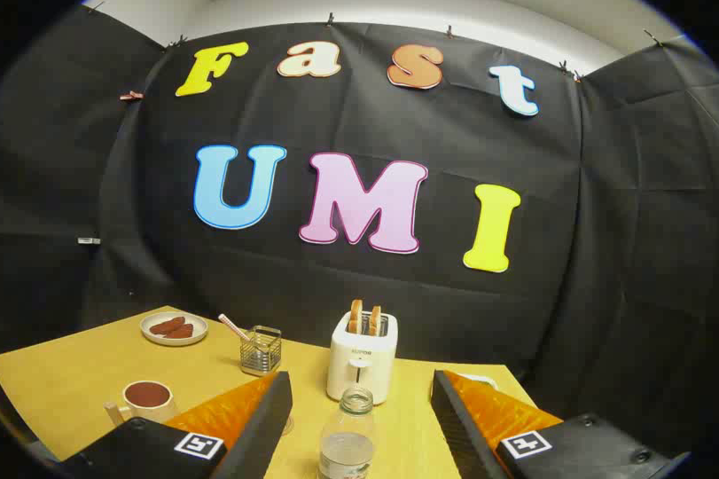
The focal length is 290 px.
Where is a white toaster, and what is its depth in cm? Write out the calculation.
Position in the image: (363, 353)
Edge pixels: (330, 353), (393, 360)
Span in pixels = sqrt((393 - 330)**2 + (360 - 353)**2) = 63 px
True span ~ 11.4 cm
Depth = focal length * true span / span in pixels = 290 * 11.4 / 63 = 52.5 cm
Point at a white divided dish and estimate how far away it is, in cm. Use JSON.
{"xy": [159, 318], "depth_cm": 70.4}
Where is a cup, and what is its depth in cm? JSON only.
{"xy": [147, 395], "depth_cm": 28.3}
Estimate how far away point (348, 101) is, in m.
0.834
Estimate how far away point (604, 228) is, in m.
0.726
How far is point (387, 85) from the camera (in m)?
0.829
